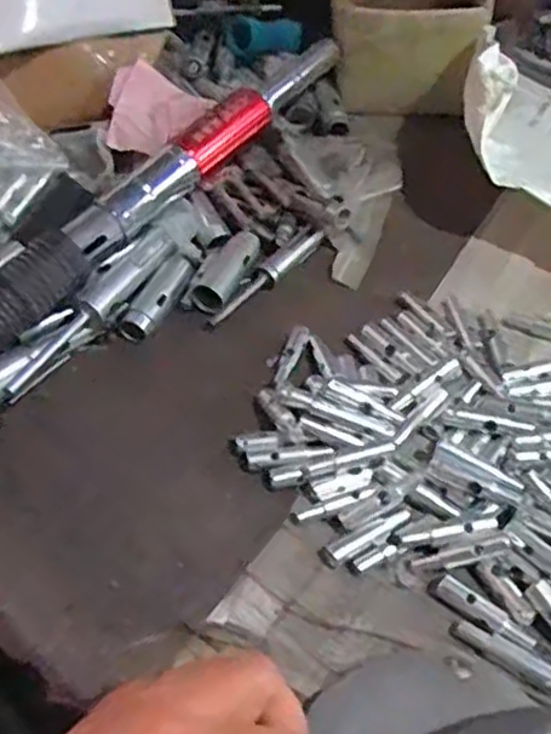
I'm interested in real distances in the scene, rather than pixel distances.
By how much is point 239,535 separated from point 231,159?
12.21 inches

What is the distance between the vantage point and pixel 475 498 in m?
0.43

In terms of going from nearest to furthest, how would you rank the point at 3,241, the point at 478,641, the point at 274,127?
1. the point at 478,641
2. the point at 3,241
3. the point at 274,127

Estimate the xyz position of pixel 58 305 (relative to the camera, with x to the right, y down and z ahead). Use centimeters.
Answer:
(-14.3, -4.0, 51.4)

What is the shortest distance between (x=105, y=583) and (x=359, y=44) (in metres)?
0.48

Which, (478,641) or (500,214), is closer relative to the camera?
(478,641)

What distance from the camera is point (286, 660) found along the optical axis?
1.248 ft

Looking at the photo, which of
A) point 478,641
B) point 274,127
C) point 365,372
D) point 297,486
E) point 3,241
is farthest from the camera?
point 274,127

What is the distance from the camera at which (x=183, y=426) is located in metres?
0.48

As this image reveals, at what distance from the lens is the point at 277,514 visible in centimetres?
44.0

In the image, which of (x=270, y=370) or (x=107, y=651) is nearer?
(x=107, y=651)

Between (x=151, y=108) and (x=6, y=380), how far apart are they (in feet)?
0.80

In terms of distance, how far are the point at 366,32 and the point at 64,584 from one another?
0.49 m

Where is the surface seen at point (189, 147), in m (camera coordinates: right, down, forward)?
(-0.063, -0.160, 0.562)

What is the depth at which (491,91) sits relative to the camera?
1.739 ft

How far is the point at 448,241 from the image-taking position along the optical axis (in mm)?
587

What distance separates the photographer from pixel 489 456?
45.3 cm

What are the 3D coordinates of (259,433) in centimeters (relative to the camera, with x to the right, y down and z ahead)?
(-0.9, 3.9, 46.6)

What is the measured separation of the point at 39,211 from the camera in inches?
21.62

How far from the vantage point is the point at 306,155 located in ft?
2.02

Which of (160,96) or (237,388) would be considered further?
(160,96)

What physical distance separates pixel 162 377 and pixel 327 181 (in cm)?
21.2

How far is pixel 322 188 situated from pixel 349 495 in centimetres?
26.4
